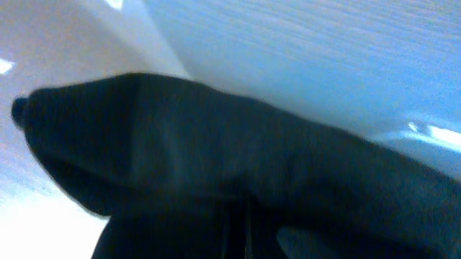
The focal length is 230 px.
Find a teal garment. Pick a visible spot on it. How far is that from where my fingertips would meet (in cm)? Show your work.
Where the fingertips would meet: pixel (227, 214), depth ≈ 9.5 cm
Teal garment: pixel (157, 147), depth ≈ 16.3 cm
Ahead = object depth − fingertip depth = 16.3 − 9.5 = 6.8 cm
Right of the fingertips ≈ -4.9 cm
Down from the fingertips ≈ -2.2 cm
Distance = √(ahead² + right² + down²) = √(6.8² + (-4.9)² + (-2.2)²) = 8.7 cm
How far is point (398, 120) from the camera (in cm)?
13.9
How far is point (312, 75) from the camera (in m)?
0.15
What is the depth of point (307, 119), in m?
0.15
